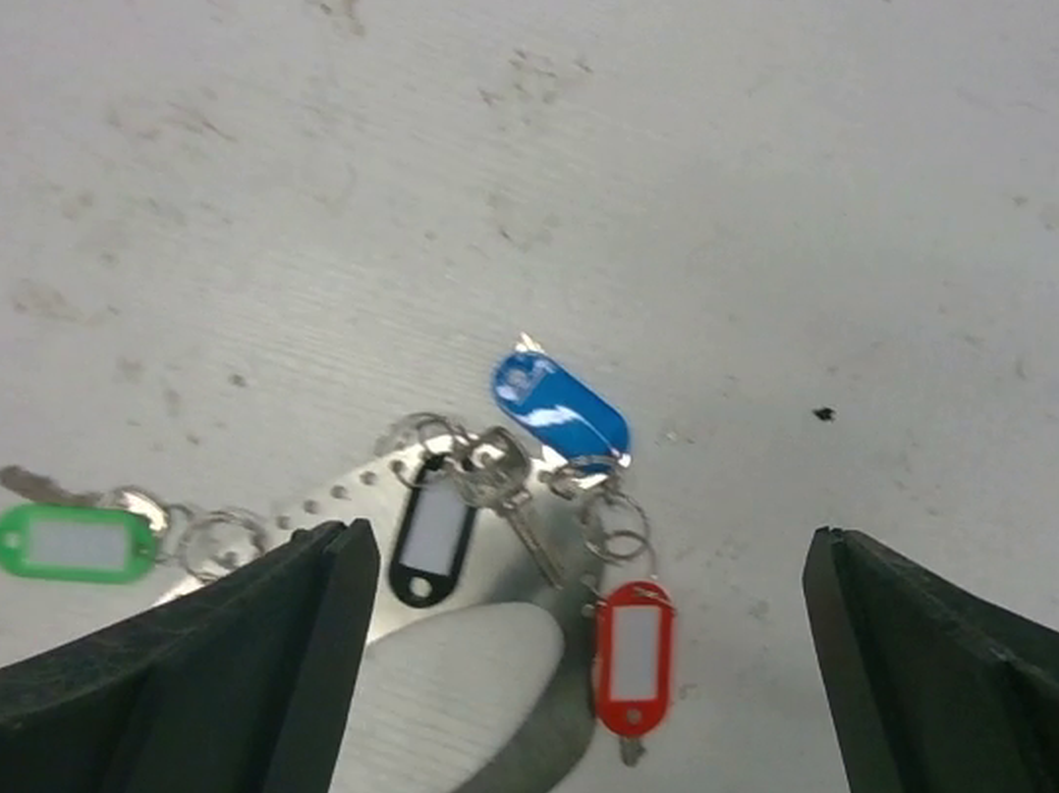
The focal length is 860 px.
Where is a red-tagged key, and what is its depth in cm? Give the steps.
Position in the image: (637, 611)
Opposite edges: (632, 737), (637, 582)
Apparent size = sqrt((637 - 632)**2 + (737 - 582)**2) = 155 px
True size ~ 4.8 cm
Depth = focal length * true size / apparent size = 860 * 4.8 / 155 = 26.6 cm
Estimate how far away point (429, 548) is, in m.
0.267
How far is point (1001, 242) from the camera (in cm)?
29.4
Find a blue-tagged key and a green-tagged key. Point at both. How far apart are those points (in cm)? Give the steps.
Blue-tagged key: at (545, 397), depth ~ 27.3 cm
Green-tagged key: at (87, 544), depth ~ 25.9 cm
Offset in the image plane ~ 14.7 cm
Depth offset = 27.3 - 25.9 = 1.4 cm
Distance = sqrt(offset in the image plane**2 + depth offset**2) = sqrt(14.7**2 + 1.4**2) = 14.8 cm
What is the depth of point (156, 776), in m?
0.078
